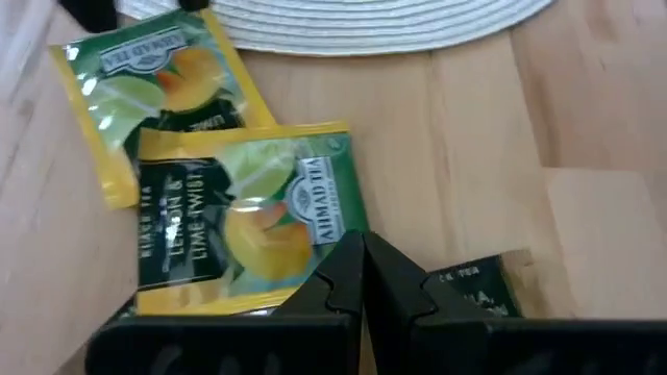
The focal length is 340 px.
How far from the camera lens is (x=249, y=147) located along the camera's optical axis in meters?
0.121

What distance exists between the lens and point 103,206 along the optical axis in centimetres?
11.7

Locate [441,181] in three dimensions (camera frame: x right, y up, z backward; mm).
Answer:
(41, 3, -130)

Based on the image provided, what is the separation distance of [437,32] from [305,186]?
0.327 ft

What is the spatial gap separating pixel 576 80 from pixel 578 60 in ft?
0.042

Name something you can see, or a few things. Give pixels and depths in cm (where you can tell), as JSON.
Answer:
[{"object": "yellow-edged packet", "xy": [156, 94], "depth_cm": 12.8}, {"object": "green lemon-lime packet", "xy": [245, 218], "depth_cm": 11.0}, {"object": "brown packet", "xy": [474, 292]}]

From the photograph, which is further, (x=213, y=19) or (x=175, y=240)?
(x=213, y=19)

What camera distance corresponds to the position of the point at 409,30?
0.507 feet

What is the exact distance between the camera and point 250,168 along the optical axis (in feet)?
0.386

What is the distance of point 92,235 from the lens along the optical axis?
11.3cm

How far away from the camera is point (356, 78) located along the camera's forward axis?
14.5 centimetres

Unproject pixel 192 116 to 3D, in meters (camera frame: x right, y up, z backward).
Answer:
(-0.054, 0.028, -0.126)

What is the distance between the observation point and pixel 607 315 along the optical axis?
0.382ft

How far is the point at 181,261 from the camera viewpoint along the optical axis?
0.103 m

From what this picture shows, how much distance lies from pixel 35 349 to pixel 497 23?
219 mm

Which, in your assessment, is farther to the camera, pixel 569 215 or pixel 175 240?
pixel 569 215

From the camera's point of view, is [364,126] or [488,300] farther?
[364,126]

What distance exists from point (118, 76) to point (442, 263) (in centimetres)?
14.0
